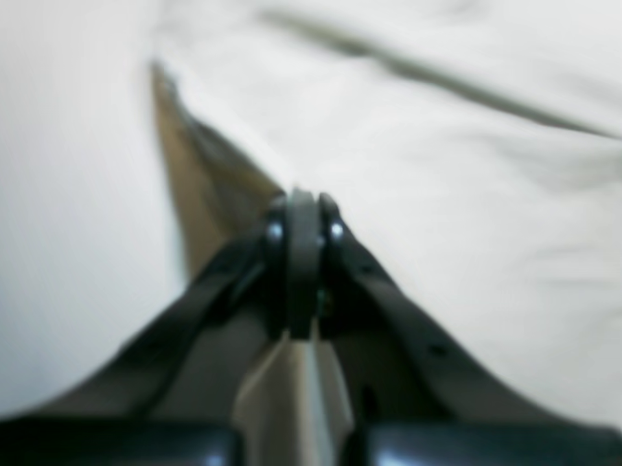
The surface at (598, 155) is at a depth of 0.29 m.
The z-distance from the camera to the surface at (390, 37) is 0.28 m.
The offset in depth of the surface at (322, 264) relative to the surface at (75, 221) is -0.11 m.
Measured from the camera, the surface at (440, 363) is 0.06 m away.
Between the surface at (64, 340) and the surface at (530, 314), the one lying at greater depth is the surface at (530, 314).
